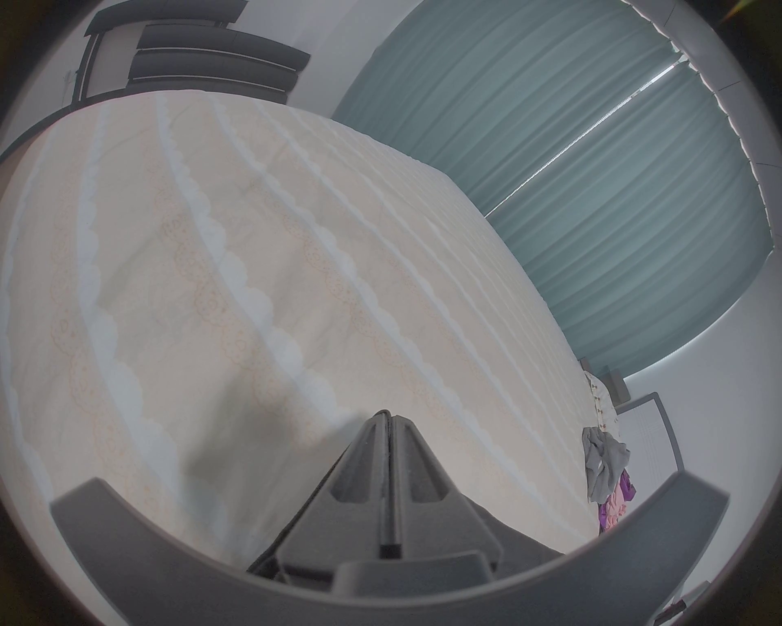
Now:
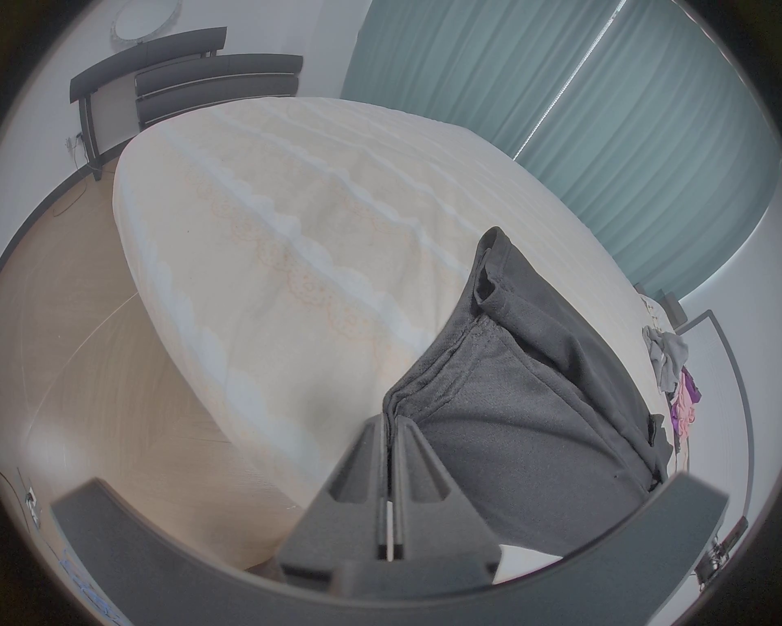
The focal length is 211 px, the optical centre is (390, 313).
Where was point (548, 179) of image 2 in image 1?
[516, 243]
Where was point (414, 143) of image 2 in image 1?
[333, 183]
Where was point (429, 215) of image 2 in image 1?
[214, 390]
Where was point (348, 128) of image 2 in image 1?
[227, 150]
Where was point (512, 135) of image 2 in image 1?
[490, 191]
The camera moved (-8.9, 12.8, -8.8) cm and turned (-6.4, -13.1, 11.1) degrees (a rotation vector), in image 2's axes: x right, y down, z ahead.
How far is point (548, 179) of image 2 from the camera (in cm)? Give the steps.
Same point in image 1: (516, 243)
Lens distortion: too large to triangulate
Depth ≈ 105.5 cm
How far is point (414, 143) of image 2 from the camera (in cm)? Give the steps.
Same point in image 1: (333, 183)
Lens distortion: too large to triangulate
Depth ≈ 30.1 cm
